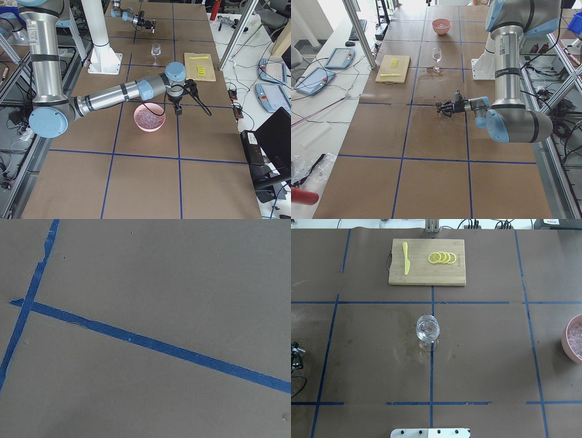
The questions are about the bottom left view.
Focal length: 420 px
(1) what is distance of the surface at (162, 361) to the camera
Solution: roughly 41.4 cm
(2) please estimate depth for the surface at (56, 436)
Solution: roughly 42.3 cm
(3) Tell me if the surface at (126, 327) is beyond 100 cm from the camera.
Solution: no
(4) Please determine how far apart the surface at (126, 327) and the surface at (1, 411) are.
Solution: roughly 15.1 cm
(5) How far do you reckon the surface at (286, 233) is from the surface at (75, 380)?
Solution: roughly 25.2 cm
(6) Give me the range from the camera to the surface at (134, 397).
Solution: roughly 41.5 cm
